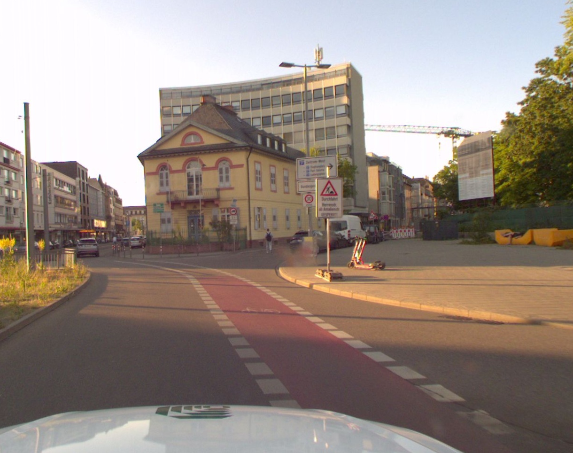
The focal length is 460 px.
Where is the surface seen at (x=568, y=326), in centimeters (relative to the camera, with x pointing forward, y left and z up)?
(854, -439, -161)

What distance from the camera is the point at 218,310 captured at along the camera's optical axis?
9588mm

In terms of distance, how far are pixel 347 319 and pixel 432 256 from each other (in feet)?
63.2

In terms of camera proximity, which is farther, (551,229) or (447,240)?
(447,240)

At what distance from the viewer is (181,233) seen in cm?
4070

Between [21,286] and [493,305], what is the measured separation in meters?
11.9

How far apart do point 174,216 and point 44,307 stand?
3228 cm

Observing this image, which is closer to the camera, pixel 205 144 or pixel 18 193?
pixel 205 144

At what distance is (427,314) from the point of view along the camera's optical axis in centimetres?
984

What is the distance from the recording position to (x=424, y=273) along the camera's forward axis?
17318 millimetres

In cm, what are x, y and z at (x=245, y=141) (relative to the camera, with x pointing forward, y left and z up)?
(4270, 414, 778)

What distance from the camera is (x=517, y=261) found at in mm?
21953

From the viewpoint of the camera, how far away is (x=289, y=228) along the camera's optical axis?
161 feet

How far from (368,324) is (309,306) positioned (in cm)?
232

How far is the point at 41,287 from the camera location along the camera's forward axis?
12.5 meters

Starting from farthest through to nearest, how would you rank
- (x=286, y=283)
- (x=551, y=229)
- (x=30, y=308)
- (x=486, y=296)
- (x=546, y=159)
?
(x=546, y=159) > (x=551, y=229) > (x=286, y=283) > (x=486, y=296) > (x=30, y=308)

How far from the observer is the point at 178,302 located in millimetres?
10696

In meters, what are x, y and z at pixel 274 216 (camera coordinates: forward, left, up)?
(45.59, 1.58, 0.94)

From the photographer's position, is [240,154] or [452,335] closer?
[452,335]

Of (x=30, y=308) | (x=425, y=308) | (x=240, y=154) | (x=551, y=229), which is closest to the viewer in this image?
(x=30, y=308)

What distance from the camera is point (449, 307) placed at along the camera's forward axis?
10080 mm

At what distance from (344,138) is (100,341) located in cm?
7271

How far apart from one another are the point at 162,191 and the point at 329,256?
19.1 metres
